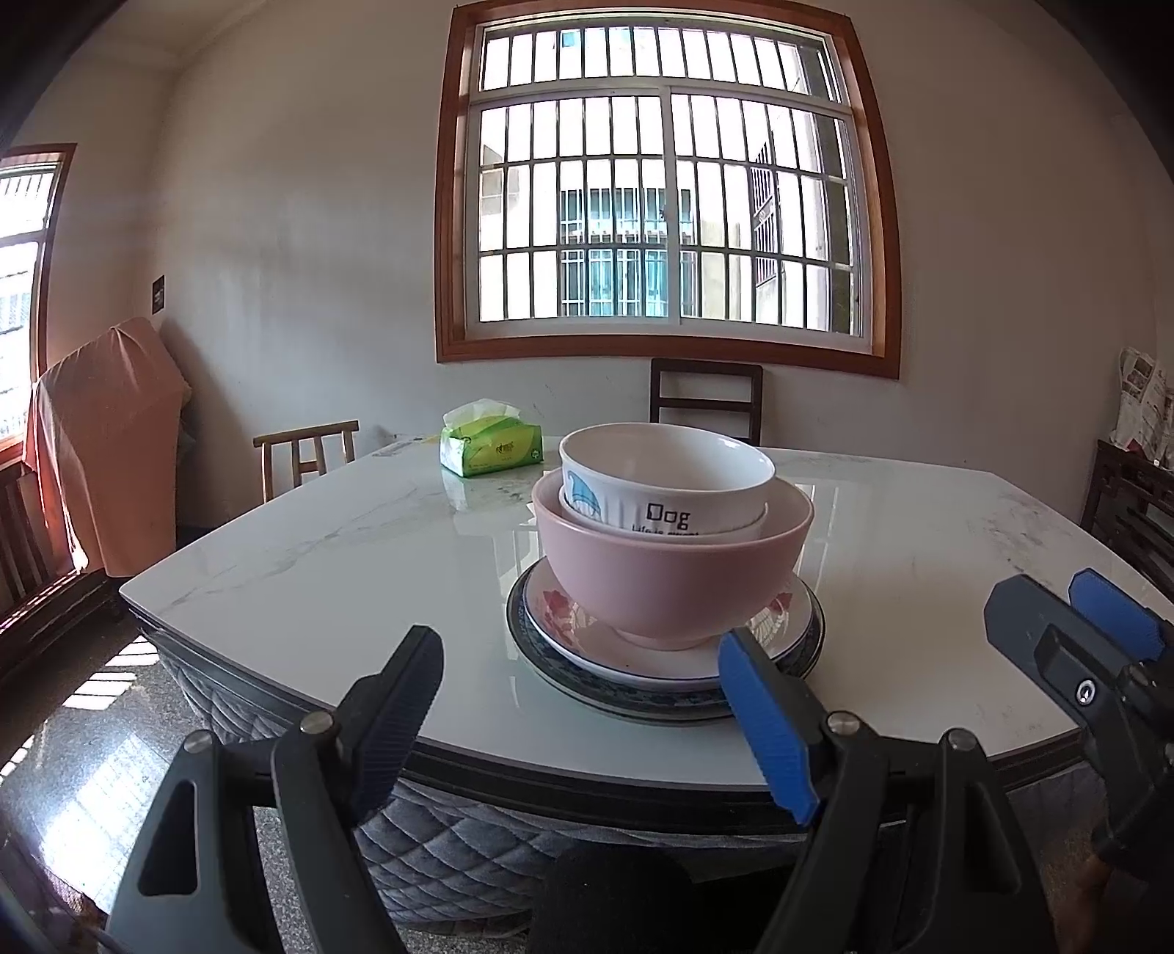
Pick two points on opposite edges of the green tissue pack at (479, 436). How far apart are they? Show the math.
Actual size ~ 15.0 cm
Edge pixels: (439, 444), (537, 426)
Size in the image = sqrt((537 - 439)**2 + (444 - 426)**2) = 100 px
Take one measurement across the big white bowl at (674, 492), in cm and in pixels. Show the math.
Actual size ~ 9.4 cm
Edge pixels: (562, 471), (766, 487)
Size in the image = sqrt((766 - 562)**2 + (487 - 471)**2) = 205 px
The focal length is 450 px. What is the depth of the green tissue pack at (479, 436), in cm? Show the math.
Distance from the camera = focal length * actual size / size in the image = 450 * 15.0 / 100 = 67.5 cm
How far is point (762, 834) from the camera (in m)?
0.163
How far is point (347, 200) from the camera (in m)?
1.230
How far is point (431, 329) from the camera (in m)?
1.378
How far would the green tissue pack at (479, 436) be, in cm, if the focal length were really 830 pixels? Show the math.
Distance from the camera = focal length * actual size / size in the image = 830 * 15.0 / 100 = 124.5 cm
